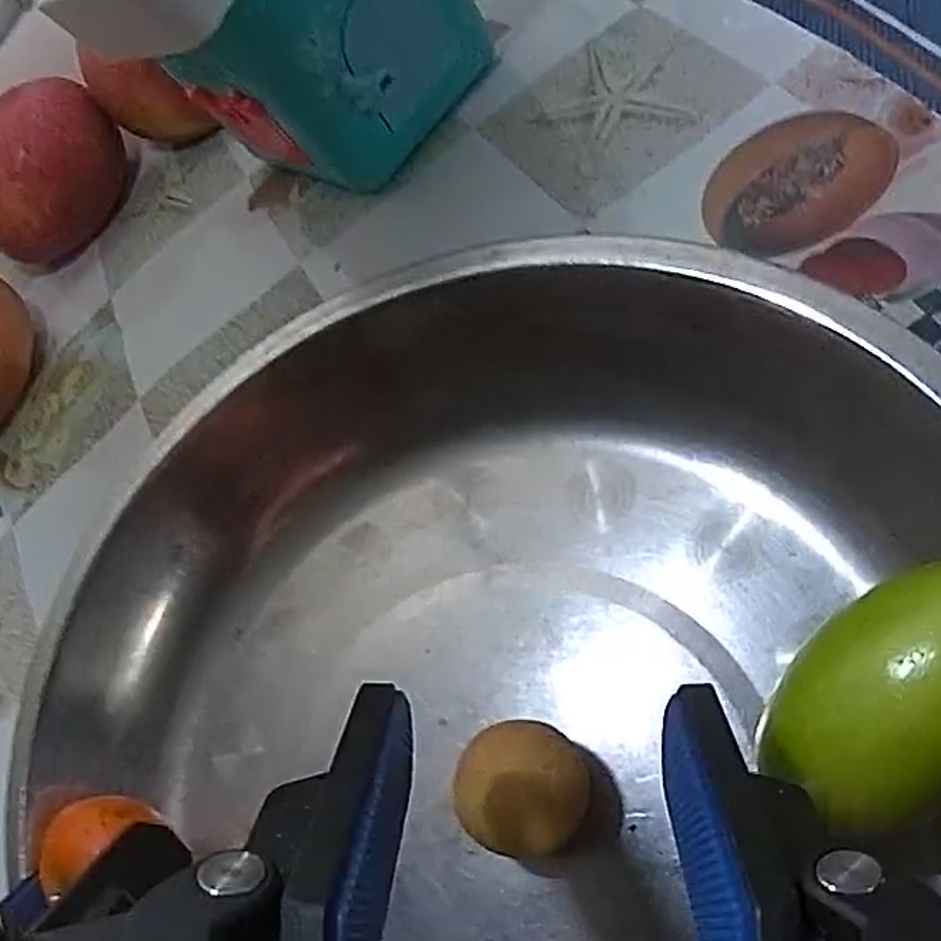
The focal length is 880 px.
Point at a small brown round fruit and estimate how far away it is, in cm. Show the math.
Position in the image: (521, 783)
Endpoints: (457, 769), (587, 806)
Size in the image = √((587 − 457)² + (806 − 769)²) = 135 px
Actual size ≈ 2.4 cm
Distance = focal length × actual size / size in the image = 880 × 2.4 / 135 = 15.6 cm
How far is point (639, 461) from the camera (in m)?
0.179
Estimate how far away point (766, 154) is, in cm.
19.8
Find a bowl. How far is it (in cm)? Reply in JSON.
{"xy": [561, 479], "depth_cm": 18.5}
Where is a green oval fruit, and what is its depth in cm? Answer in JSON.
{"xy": [926, 679], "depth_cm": 10.8}
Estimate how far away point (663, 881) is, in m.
0.147
